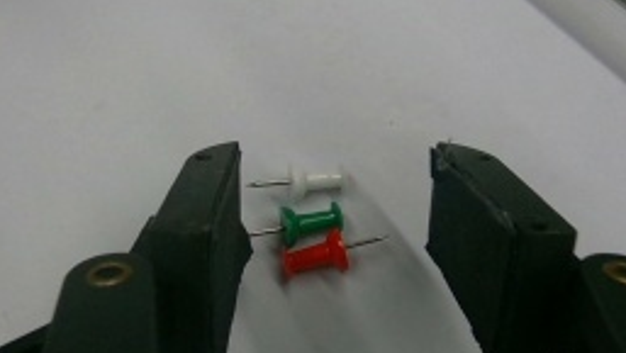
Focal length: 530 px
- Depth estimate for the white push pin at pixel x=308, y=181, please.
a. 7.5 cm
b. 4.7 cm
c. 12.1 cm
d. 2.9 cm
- c.
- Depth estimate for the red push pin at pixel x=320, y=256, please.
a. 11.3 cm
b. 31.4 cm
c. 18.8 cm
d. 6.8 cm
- a.
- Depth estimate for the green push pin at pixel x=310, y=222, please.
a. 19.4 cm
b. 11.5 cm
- b.
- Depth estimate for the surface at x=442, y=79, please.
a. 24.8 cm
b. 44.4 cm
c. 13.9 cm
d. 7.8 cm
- c.
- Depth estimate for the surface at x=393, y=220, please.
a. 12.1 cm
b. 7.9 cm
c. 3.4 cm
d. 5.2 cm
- a.
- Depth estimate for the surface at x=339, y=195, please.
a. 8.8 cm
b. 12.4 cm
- b.
